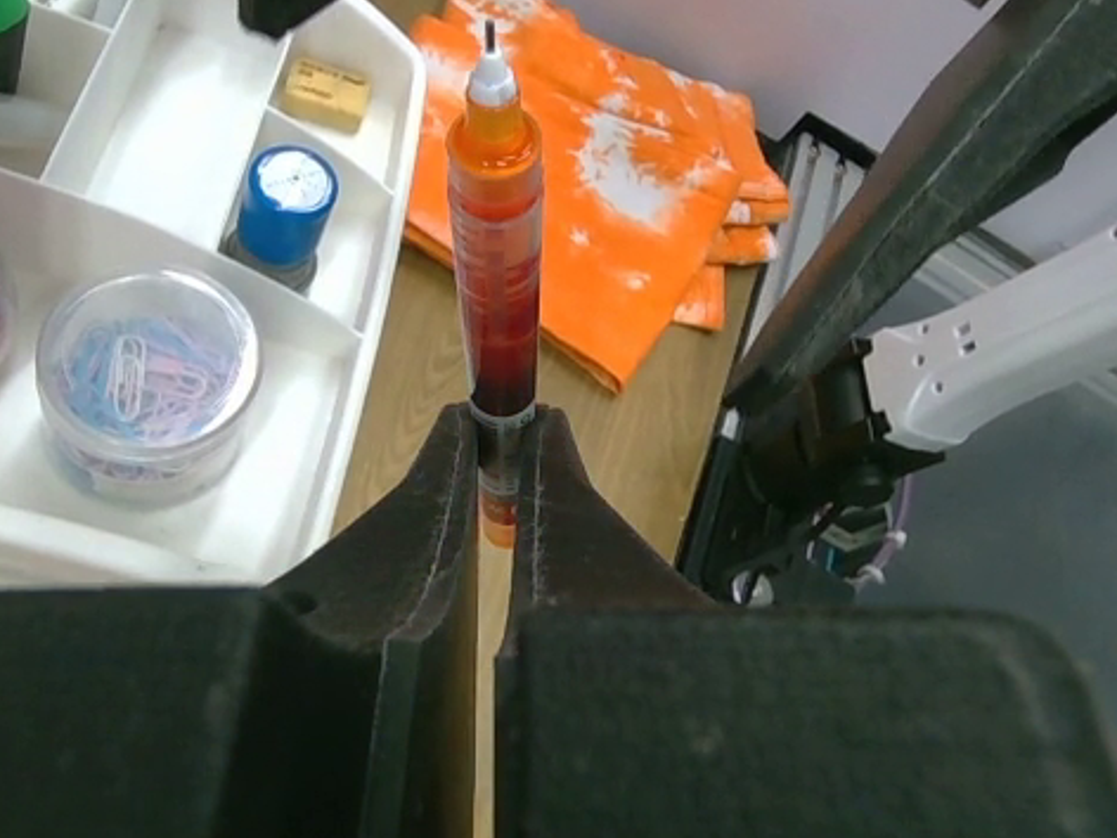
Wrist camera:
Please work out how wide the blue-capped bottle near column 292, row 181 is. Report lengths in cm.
Looks like 2.6 centimetres.
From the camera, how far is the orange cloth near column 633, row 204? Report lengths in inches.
Close to 26.6 inches.
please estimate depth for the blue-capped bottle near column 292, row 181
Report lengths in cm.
It's 28.7 centimetres away.
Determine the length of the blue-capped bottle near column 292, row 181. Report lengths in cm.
around 4.4 centimetres
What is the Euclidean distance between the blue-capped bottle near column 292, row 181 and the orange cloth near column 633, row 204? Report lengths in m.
That's roughly 0.415 metres.
